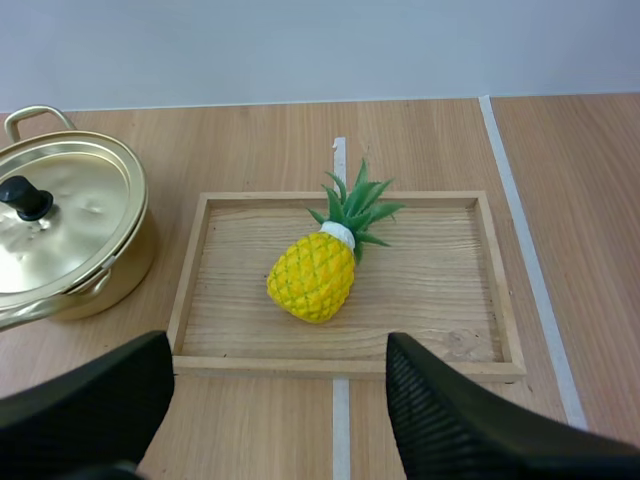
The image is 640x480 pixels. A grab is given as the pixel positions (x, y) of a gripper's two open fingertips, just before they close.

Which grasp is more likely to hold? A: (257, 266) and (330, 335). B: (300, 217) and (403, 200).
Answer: B

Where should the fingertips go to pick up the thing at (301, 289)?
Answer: [[294, 220], [373, 272]]

